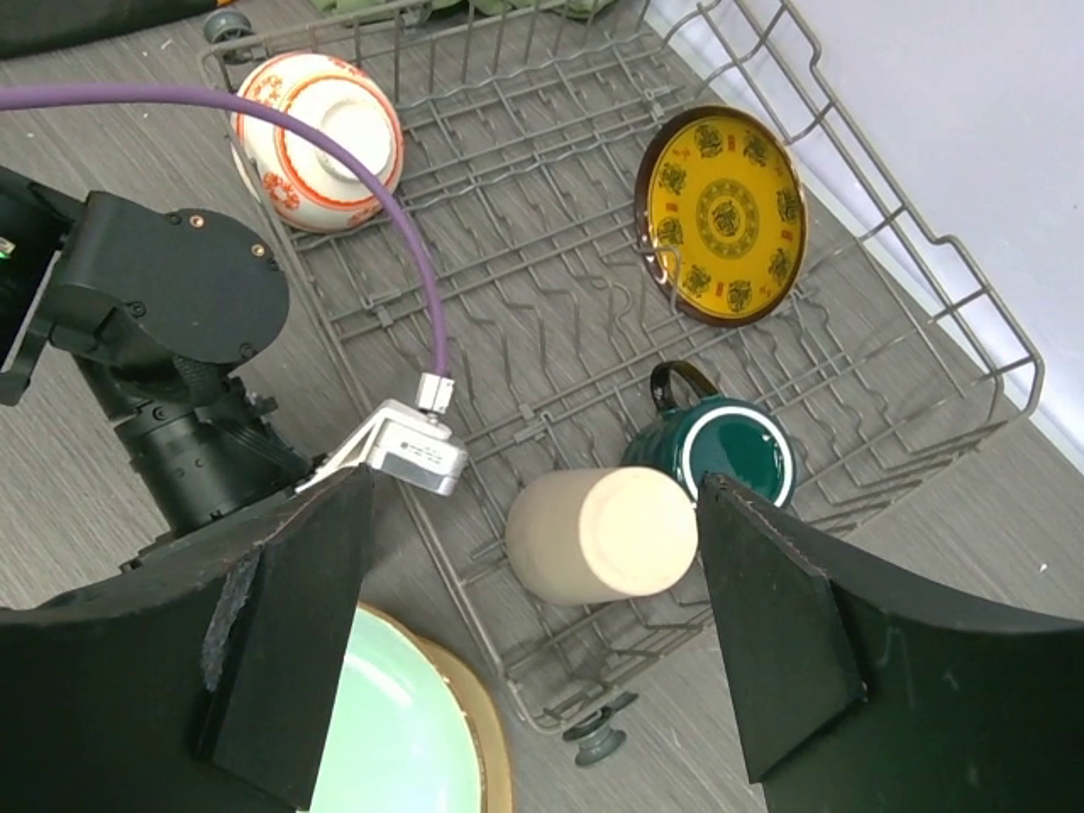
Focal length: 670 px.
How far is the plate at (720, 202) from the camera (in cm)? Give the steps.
Actual span ≈ 14.8 cm
Edge pixels: (689, 110), (753, 321)
Apparent span = √((753 − 689)² + (321 − 110)²) = 220 px
Depth = focal length × actual span ÷ apparent span = 670 × 14.8 ÷ 220 = 45.1 cm
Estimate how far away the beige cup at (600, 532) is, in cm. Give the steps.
Actual span ≈ 6.2 cm
Edge pixels: (595, 470), (606, 600)
Apparent span = √((606 − 595)² + (600 − 470)²) = 130 px
Depth = focal length × actual span ÷ apparent span = 670 × 6.2 ÷ 130 = 32.0 cm
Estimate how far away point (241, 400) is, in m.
0.302
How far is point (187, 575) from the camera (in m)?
0.084
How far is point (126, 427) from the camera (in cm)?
28.2
